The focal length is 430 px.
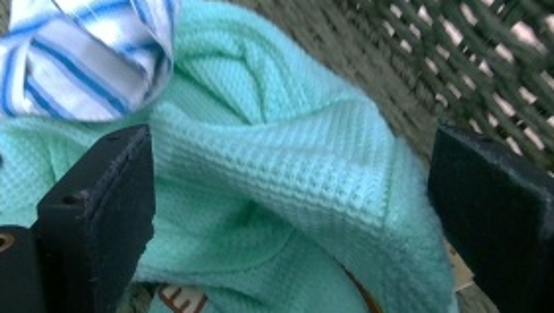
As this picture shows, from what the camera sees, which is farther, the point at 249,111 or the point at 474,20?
the point at 249,111

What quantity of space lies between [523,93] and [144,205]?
0.357 feet

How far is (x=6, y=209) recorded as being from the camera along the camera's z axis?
14.4 cm

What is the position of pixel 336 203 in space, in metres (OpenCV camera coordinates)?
(0.012, 0.010, 0.091)

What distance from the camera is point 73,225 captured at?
6.3 cm

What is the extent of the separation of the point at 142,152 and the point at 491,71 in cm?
10.5

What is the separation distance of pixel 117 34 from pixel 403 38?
0.331ft

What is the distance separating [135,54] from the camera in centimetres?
12.9

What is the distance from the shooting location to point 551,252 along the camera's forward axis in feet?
0.229

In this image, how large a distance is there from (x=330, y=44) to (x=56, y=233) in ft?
0.444

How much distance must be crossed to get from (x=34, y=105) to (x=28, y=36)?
0.077ft

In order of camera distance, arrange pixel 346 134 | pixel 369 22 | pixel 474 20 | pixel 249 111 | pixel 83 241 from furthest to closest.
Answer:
pixel 369 22, pixel 249 111, pixel 474 20, pixel 346 134, pixel 83 241

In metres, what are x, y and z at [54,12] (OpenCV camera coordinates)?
(-0.073, -0.047, 0.133)

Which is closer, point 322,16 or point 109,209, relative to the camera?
point 109,209

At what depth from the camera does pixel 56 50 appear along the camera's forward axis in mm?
131

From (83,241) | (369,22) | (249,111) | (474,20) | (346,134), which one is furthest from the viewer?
(369,22)

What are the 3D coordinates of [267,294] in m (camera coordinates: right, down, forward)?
(-0.003, 0.043, 0.138)

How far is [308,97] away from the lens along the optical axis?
0.132 m

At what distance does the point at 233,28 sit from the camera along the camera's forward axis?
0.147 meters

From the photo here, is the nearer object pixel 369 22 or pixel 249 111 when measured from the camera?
pixel 249 111

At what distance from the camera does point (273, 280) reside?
0.129m

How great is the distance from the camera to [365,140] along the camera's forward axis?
3.95 inches

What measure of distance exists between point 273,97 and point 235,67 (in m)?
0.019
